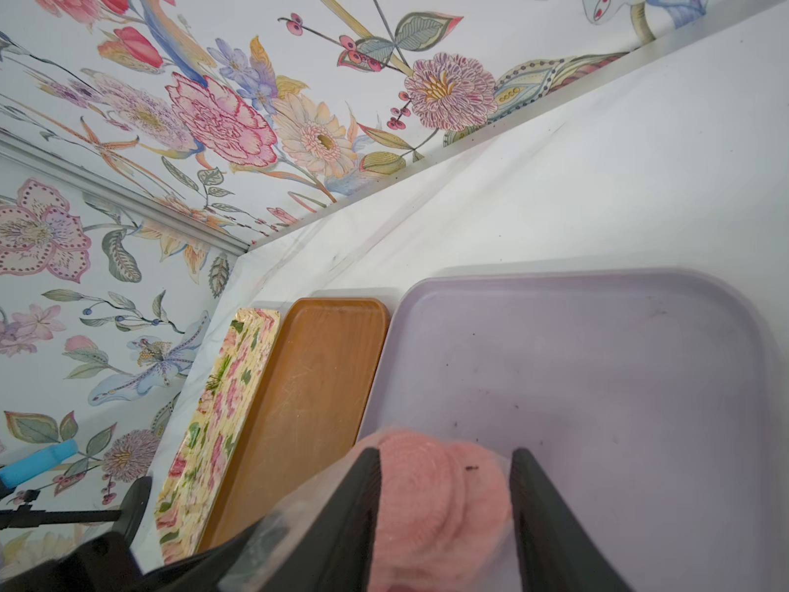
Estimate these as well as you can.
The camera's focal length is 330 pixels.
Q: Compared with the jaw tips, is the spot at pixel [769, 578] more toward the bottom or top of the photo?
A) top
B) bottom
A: B
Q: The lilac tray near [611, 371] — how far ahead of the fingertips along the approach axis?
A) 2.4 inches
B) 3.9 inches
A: A
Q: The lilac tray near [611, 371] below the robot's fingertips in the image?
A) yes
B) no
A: B
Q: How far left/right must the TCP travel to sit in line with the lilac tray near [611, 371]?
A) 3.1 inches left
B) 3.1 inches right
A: B
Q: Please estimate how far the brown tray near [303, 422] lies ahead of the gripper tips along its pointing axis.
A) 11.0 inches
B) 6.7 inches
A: B
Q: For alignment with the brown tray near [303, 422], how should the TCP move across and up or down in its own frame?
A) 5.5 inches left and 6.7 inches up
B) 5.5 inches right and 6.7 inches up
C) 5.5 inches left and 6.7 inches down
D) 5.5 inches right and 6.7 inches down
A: C
